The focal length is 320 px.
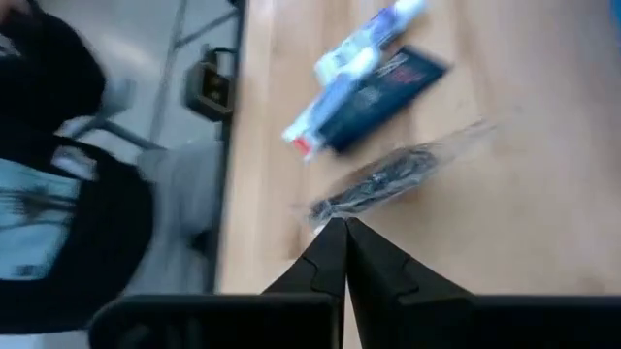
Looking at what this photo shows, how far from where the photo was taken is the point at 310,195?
259 mm

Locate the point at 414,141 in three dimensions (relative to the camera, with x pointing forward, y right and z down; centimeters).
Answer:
(22.3, 7.4, -2.6)

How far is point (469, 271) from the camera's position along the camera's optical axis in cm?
18.1

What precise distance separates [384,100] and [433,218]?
8.9cm

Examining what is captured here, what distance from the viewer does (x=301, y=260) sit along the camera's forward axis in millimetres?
73

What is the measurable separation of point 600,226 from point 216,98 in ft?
1.01

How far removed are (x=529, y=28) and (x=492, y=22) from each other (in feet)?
0.08

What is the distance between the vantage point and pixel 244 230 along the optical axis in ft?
0.95

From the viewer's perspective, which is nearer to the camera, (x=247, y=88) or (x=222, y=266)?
(x=222, y=266)

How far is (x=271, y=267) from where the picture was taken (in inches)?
10.22

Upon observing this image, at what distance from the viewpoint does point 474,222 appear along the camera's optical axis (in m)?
0.19

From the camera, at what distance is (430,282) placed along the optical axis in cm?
6.1

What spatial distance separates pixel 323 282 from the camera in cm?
6.2

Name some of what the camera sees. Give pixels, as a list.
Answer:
- disc (388,176)

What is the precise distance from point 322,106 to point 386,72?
0.187 feet

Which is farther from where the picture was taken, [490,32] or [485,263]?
[490,32]

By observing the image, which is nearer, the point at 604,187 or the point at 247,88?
the point at 604,187

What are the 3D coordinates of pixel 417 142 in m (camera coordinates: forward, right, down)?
(0.221, 0.075, -0.024)
